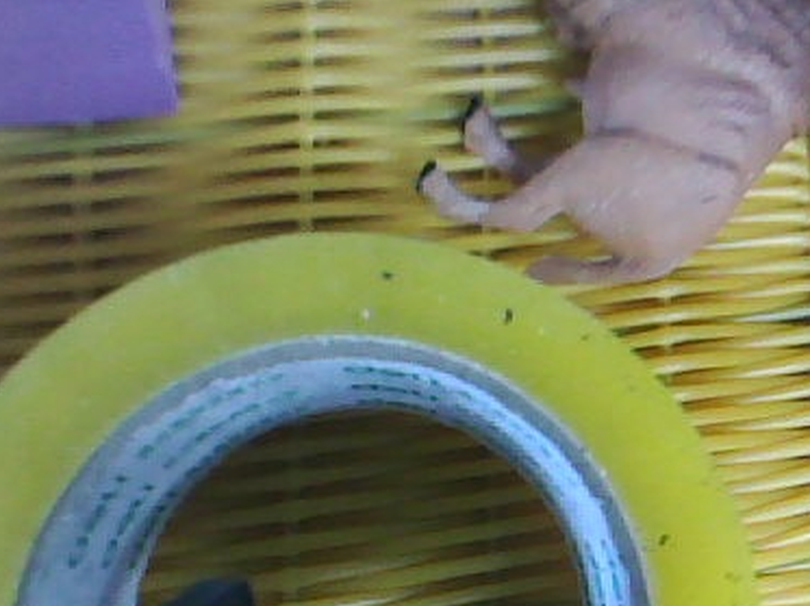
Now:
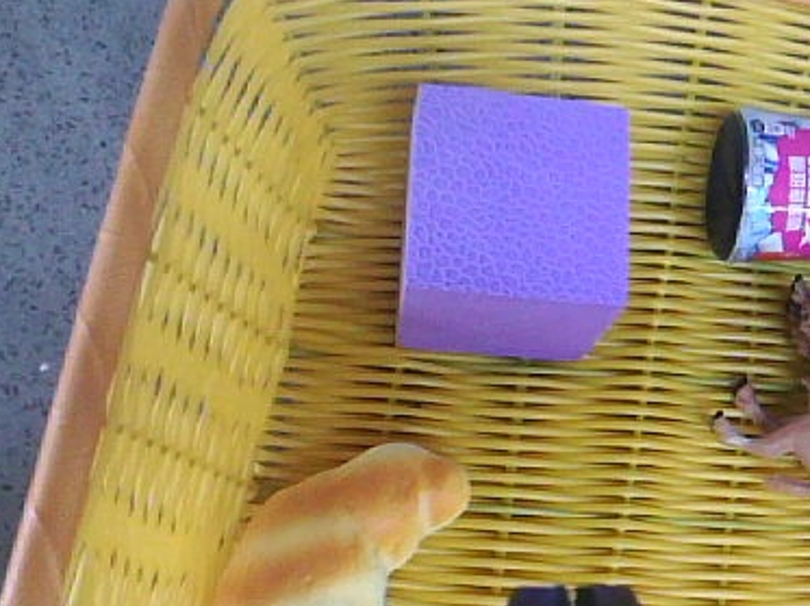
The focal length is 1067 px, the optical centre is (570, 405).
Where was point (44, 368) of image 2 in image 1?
out of view
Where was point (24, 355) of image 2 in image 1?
out of view
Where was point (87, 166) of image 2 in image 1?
out of view
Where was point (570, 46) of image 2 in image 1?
out of view
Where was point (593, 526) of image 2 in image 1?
hidden
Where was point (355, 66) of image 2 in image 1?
out of view
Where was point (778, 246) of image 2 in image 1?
out of view
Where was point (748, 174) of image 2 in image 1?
out of view
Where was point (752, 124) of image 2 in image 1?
out of view
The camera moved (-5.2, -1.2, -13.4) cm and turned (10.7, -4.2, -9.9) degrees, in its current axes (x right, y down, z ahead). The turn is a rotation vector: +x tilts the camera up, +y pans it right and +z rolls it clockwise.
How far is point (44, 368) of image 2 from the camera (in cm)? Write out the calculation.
Same point in image 1: out of view, so can't triangulate
Depth by eye ≈ 32.5 cm
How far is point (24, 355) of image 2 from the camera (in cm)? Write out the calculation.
Same point in image 1: out of view, so can't triangulate
Depth by eye ≈ 32.5 cm
